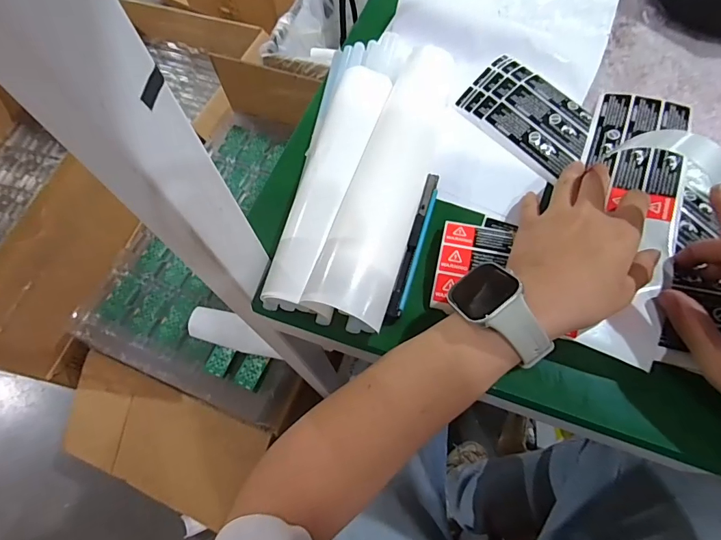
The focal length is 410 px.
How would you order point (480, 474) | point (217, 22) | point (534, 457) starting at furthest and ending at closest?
point (217, 22) > point (480, 474) > point (534, 457)

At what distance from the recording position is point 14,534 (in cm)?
93.6

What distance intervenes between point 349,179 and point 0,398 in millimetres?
1351

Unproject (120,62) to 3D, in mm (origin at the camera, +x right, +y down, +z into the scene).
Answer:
(-92, -79, 155)

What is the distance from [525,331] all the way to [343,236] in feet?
0.48

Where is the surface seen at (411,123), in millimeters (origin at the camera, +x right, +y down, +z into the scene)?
(48, -137, 379)

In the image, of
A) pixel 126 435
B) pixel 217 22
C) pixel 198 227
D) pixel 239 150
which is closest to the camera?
pixel 198 227

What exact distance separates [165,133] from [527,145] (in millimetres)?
306

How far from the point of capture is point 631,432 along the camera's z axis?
0.27m

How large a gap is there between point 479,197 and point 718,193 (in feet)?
0.53

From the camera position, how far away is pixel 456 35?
1.387 feet

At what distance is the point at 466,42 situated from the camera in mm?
418

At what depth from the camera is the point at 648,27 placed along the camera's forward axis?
0.41 metres

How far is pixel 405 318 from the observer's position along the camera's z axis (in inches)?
12.34

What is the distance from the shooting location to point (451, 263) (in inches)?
12.46

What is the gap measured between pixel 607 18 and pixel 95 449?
1.20 metres

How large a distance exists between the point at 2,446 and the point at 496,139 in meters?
1.44

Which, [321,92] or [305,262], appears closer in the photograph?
[305,262]

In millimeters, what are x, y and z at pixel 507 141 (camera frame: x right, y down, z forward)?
(135, -119, 373)

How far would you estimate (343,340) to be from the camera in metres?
0.31

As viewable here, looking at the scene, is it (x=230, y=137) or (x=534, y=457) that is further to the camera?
(x=230, y=137)

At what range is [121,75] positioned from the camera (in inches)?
6.16
